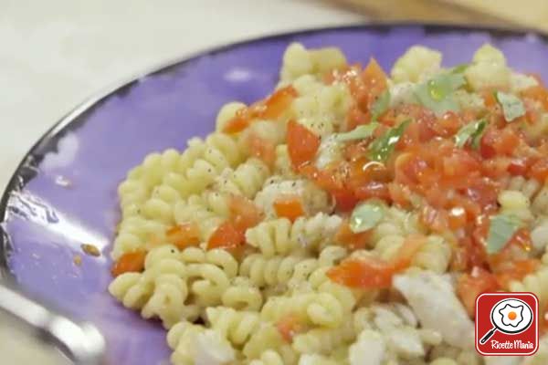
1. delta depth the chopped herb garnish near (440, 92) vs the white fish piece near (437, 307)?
0.079 metres
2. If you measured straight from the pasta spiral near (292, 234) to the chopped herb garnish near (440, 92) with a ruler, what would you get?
0.085 metres
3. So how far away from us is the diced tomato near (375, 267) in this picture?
0.481 metres
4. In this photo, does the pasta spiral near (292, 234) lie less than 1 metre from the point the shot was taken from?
yes
